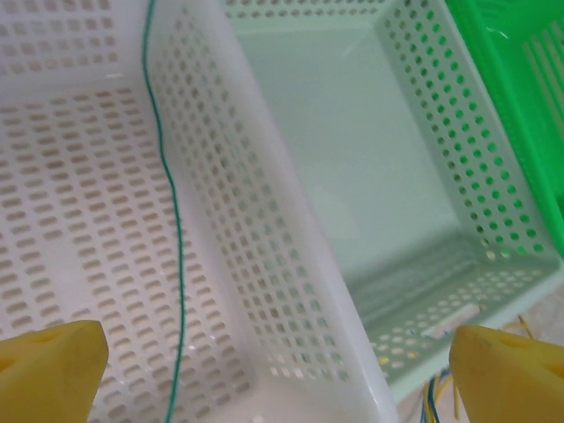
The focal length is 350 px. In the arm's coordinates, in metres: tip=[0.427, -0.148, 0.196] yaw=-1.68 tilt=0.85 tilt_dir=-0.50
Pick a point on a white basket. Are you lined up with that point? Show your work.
White basket: pixel (264, 229)
Going straight down, the gripper lands at: (181, 331)
Offset right in the image ≈ 0.035 m
Offset up in the image ≈ 0.060 m
Image right, in the arm's axes = (cos(yaw), sin(yaw)) = (cos(-1.68), sin(-1.68)) = (-0.109, -0.994)
Image up, in the arm's axes = (-sin(yaw), cos(yaw)) = (0.994, -0.109)
Move = offset right × image right + offset up × image up = 0.035 × (-0.109, -0.994) + 0.060 × (0.994, -0.109) = (0.056, -0.041) m
Goal = tip + move = (0.427, -0.148) + (0.056, -0.041) = (0.483, -0.189) m
Length of the move = √(0.056² + (-0.041)²) = 0.069 m
Lined up (within 0.02 m)? 0.069 ≥ 0.02, so no
